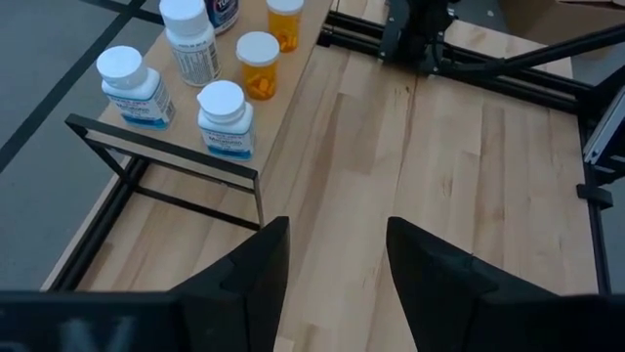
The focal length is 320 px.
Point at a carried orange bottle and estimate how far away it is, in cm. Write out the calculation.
Pixel: (287, 27)
Opposite edges: (269, 26), (299, 26)
Span in pixels = 299 - 269 = 30 px
Actual span ≈ 3.8 cm
Distance = focal length × actual span / span in pixels = 320 × 3.8 / 30 = 40.5 cm
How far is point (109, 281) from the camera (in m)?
0.416
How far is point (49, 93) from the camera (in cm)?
150.1
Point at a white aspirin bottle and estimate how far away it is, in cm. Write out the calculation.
Pixel: (227, 112)
Opposite edges: (197, 120), (252, 120)
Span in pixels = 252 - 197 = 55 px
Actual span ≈ 5.0 cm
Distance = focal length × actual span / span in pixels = 320 × 5.0 / 55 = 29.1 cm
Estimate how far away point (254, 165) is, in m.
0.346
